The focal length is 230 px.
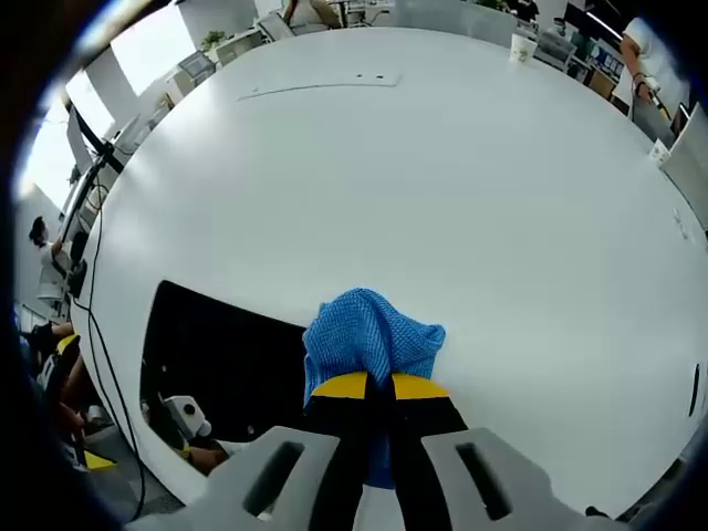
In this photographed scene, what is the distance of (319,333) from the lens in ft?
0.360

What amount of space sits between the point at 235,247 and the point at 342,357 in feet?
0.412

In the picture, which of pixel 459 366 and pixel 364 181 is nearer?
pixel 459 366

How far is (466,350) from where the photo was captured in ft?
0.413

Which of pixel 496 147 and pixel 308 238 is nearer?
pixel 308 238

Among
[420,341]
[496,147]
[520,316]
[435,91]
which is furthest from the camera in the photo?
[435,91]

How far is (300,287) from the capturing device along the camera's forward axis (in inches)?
5.85

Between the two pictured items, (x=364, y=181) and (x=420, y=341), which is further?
(x=364, y=181)

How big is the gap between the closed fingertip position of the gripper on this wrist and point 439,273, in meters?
0.066

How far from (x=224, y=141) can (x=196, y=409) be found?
304 millimetres

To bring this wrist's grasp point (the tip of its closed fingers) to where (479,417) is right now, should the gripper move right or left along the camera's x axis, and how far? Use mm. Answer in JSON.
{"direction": "right", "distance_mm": 58}

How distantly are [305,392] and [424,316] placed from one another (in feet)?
0.272

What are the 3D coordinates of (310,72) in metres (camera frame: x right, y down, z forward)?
(-0.097, -0.340, 0.286)

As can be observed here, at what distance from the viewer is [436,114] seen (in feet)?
0.688

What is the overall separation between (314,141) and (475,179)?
156mm

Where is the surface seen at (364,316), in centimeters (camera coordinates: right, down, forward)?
(-0.1, 2.2, 10.4)

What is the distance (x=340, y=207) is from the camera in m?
0.169

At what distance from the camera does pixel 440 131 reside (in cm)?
19.8

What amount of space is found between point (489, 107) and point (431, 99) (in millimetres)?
79

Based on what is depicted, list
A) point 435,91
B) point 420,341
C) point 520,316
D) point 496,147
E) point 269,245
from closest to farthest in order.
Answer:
point 420,341 → point 520,316 → point 269,245 → point 496,147 → point 435,91

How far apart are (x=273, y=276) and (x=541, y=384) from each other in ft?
0.666

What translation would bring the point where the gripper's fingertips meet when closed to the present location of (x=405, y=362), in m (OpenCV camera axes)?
(0.007, -0.011, -0.024)

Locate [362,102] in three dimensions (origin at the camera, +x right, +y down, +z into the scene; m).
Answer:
(-0.005, -0.199, 0.226)

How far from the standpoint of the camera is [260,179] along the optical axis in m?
0.190

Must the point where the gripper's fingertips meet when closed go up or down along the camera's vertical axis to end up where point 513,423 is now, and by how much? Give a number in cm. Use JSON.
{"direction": "down", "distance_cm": 4.5}

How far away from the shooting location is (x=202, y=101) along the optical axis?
32.5 centimetres

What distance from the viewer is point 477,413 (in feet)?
0.363
